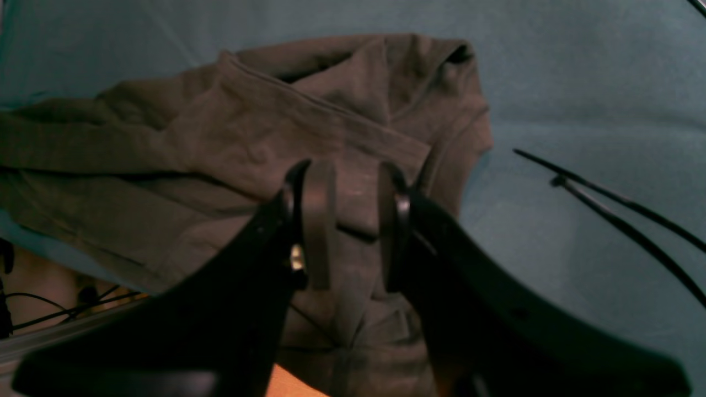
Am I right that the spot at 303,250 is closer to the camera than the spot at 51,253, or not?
Yes.
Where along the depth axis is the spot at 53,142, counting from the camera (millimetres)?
269
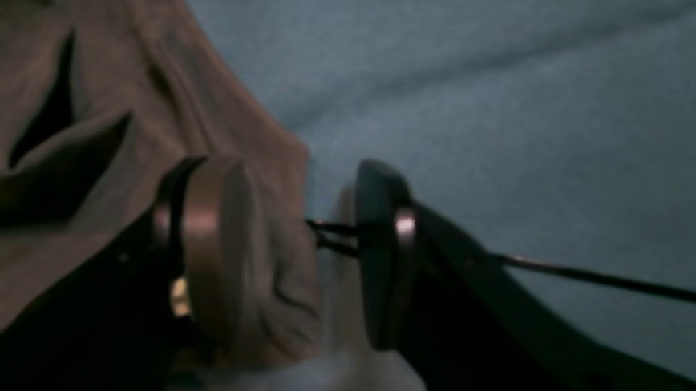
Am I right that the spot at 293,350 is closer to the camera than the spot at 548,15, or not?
No.
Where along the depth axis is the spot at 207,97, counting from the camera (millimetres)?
115
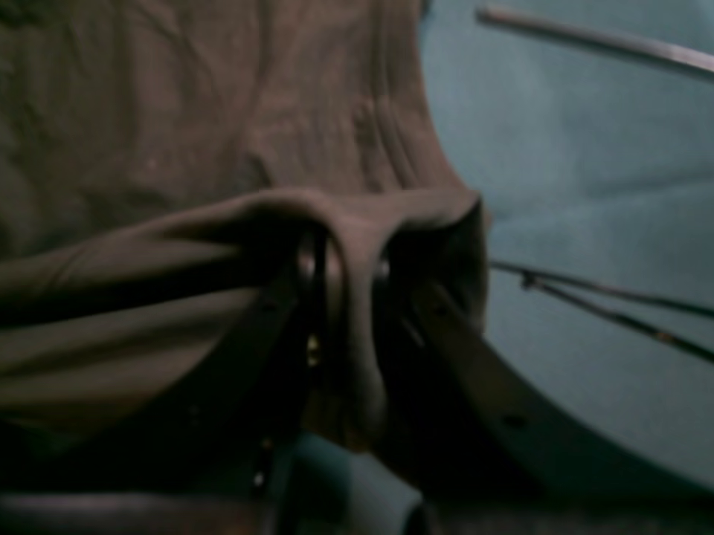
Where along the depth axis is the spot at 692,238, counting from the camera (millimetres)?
179
